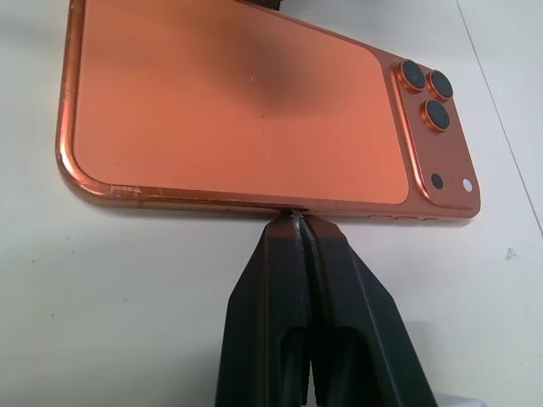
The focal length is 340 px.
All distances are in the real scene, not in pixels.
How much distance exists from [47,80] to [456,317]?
154mm

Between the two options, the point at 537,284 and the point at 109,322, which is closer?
the point at 109,322

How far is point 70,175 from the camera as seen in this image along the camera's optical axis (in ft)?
0.258

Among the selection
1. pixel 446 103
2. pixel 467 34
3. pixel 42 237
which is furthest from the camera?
pixel 467 34

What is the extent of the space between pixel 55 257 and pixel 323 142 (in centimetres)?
8.0

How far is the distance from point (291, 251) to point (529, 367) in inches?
5.32

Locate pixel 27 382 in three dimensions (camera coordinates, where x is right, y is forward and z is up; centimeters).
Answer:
(-5.0, 6.9, -3.7)

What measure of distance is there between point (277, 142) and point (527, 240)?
153 millimetres

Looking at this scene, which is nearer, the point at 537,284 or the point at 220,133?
the point at 220,133

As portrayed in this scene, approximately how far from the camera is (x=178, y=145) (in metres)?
0.088

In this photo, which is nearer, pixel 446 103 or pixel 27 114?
pixel 27 114

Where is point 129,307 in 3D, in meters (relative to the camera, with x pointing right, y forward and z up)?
(-0.033, 0.081, -0.025)

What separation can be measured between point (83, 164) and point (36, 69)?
2.8 centimetres

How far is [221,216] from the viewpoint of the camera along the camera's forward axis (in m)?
0.095

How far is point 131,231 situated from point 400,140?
0.104 meters

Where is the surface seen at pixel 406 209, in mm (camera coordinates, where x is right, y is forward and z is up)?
(51, 121, -2)

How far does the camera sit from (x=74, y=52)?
84 mm

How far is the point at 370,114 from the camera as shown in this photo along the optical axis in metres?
0.128

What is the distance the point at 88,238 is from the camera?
8.1cm

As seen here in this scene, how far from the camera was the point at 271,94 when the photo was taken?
107 millimetres

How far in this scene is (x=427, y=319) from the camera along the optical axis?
0.119 meters

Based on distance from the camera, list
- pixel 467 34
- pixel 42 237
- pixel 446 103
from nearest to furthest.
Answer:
pixel 42 237
pixel 446 103
pixel 467 34

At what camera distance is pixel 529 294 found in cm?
15.5
